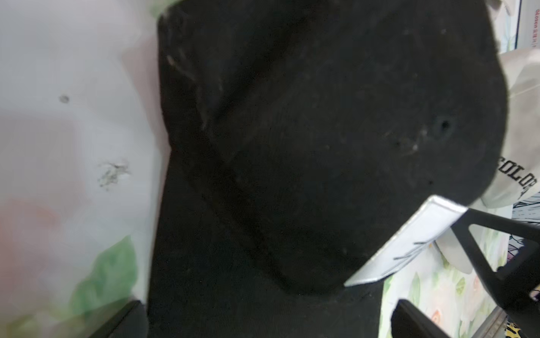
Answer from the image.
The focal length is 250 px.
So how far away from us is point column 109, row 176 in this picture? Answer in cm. About 8.9 cm
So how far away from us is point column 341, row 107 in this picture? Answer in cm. About 7.3 cm
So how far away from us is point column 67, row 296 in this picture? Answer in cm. About 8.4 cm
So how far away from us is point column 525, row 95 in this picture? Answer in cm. About 25.1 cm
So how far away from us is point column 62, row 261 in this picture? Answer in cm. About 8.3 cm
